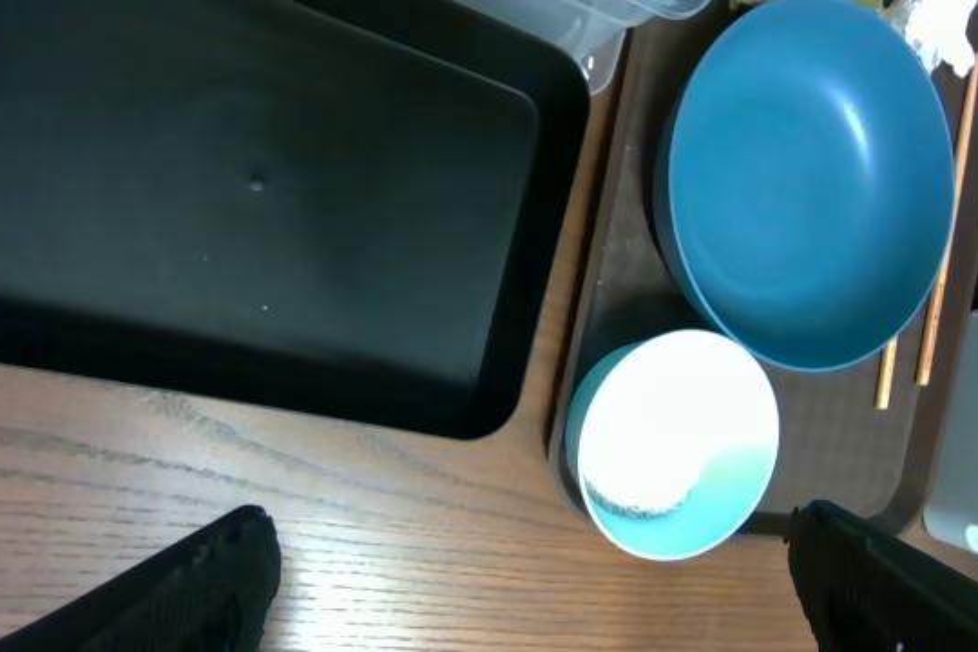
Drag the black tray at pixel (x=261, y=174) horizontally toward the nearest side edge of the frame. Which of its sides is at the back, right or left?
right
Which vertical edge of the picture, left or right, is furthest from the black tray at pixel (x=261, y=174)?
right
